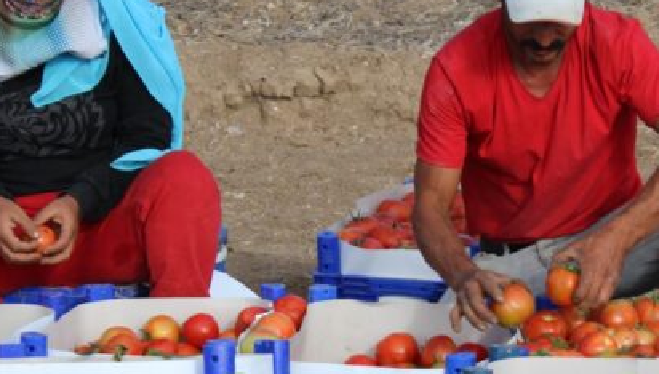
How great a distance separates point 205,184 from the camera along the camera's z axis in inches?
410

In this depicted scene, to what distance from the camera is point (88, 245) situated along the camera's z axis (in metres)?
10.6

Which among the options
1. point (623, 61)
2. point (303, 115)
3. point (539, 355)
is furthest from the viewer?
point (303, 115)

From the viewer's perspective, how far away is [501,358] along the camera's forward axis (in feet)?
25.2

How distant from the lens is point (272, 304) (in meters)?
9.13

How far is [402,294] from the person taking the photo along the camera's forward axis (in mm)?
10532

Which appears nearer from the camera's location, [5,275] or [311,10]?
[5,275]

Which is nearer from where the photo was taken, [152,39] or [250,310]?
[250,310]

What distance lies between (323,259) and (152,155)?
0.57 meters

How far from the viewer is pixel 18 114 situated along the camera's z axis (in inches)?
419

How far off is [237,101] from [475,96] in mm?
7774

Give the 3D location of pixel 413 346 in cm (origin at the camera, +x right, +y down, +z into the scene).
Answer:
(20, 38, 895)

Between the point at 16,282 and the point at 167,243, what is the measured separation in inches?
25.2

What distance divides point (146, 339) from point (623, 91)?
149 cm

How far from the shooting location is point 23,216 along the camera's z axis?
1016 cm

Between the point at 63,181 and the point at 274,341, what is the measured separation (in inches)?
130

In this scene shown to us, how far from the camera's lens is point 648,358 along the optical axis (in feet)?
25.2

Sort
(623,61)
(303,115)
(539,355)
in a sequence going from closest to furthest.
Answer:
(539,355)
(623,61)
(303,115)

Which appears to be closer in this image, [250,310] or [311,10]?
[250,310]

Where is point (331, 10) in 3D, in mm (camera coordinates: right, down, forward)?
(12, -887, 19010)

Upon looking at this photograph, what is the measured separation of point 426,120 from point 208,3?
31.4 feet

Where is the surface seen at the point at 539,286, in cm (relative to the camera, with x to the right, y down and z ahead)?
(56, 27, 1011)

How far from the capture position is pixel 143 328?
911cm
